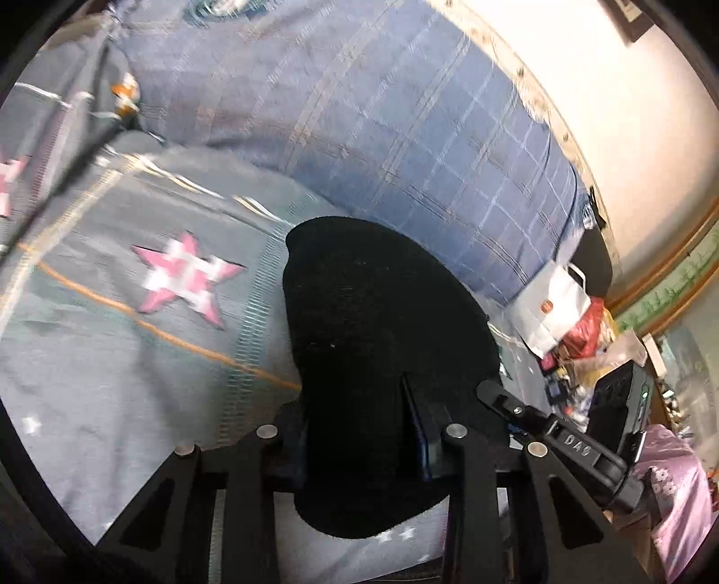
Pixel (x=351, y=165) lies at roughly 41.2 cm from the camera.
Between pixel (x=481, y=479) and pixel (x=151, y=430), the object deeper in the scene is pixel (x=151, y=430).
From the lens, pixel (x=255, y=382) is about 18.7 cm away.
